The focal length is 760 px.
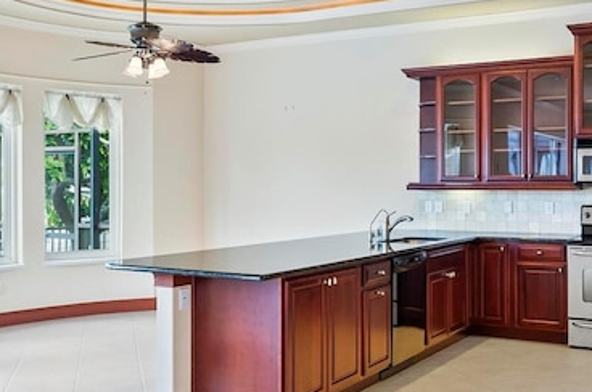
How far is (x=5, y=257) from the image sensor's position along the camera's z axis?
23.3 feet

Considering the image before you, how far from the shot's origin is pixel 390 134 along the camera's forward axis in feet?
23.6

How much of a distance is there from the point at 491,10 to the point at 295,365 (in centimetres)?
386

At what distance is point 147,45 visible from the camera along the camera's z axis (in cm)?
483

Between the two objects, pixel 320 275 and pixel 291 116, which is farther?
pixel 291 116

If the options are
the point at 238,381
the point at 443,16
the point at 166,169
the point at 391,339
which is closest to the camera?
the point at 238,381

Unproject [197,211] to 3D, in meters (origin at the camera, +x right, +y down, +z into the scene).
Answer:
(-1.07, 0.17, 8.32)

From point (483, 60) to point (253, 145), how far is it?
2.58 meters

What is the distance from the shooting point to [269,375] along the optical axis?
3.95 metres

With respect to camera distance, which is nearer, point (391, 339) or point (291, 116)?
point (391, 339)

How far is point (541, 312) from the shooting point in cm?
605

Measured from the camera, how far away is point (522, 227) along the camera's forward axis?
21.6ft

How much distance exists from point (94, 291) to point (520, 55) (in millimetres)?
4616

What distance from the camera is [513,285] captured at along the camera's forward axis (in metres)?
6.16

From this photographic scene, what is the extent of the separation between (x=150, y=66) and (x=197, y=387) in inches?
84.6

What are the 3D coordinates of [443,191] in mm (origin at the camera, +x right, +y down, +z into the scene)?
(1345, -37, 6925)

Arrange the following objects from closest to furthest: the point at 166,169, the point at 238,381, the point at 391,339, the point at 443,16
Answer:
the point at 238,381, the point at 391,339, the point at 443,16, the point at 166,169

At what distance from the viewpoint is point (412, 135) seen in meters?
7.07

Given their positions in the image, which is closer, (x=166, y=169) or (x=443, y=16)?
(x=443, y=16)

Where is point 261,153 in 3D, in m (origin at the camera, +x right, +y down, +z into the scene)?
(-0.36, -0.45, 8.00)

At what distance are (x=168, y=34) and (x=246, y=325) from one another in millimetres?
4363

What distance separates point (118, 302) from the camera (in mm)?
7741

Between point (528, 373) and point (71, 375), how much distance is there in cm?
311
